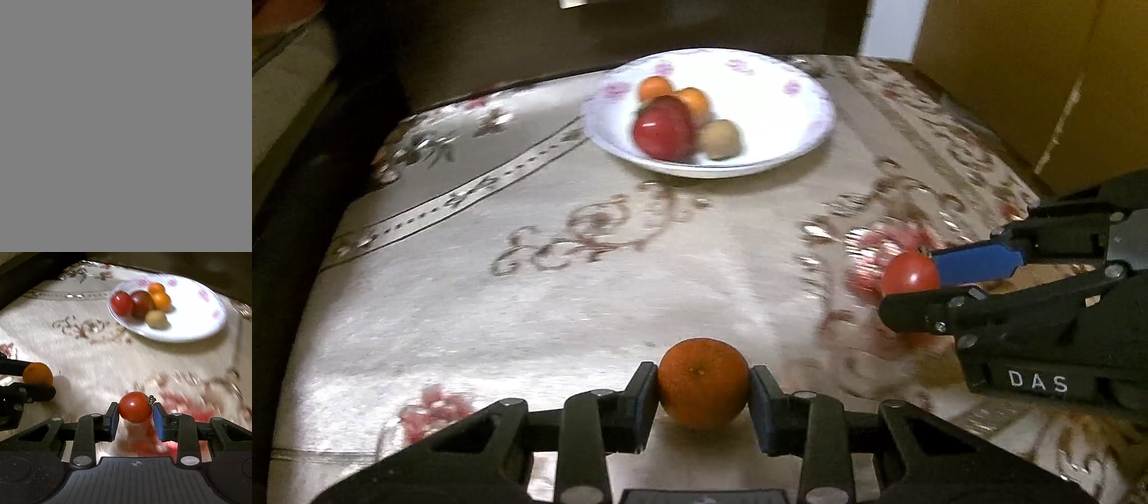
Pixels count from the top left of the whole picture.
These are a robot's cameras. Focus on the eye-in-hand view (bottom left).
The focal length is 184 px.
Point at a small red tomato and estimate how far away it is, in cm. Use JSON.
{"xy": [135, 407], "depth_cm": 12.9}
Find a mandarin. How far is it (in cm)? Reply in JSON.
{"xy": [37, 373], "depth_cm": 16.4}
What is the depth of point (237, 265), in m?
0.27
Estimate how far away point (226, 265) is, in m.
0.28
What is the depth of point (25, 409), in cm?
17.9
